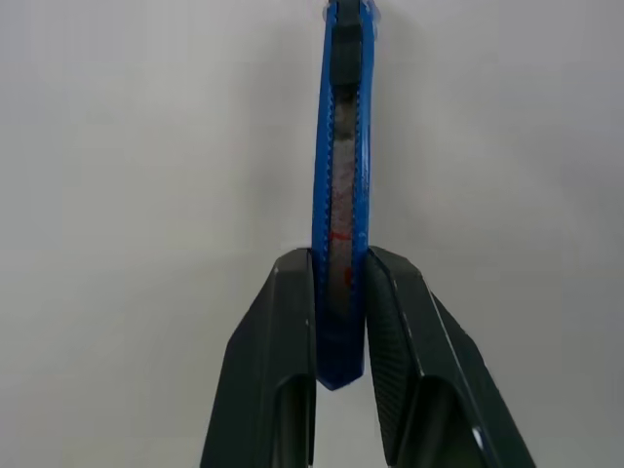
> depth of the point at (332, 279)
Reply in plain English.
8.9 centimetres or so.
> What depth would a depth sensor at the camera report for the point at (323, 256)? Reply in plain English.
8.9 centimetres.
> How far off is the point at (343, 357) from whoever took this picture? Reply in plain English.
8.6 centimetres or so.
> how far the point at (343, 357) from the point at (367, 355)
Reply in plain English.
Estimated: 2.0 centimetres.
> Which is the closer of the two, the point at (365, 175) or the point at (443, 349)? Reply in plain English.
That would be the point at (443, 349).
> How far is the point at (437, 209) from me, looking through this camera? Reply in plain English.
Looks like 11.7 centimetres.
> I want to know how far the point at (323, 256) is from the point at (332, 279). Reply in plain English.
About 0.6 centimetres.
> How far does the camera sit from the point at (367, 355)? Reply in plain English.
10.3 centimetres or so.
